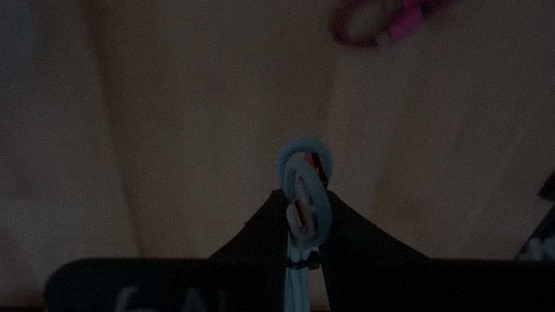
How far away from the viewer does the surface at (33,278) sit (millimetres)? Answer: 242
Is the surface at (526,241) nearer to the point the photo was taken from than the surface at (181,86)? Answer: no
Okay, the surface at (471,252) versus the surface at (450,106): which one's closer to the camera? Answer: surface at (450,106)
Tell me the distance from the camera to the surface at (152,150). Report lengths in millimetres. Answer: 188
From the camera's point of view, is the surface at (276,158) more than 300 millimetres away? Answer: no
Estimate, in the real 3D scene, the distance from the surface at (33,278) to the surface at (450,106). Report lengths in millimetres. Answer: 361
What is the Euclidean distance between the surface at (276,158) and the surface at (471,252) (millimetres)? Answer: 211
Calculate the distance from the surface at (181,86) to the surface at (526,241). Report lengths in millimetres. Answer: 317
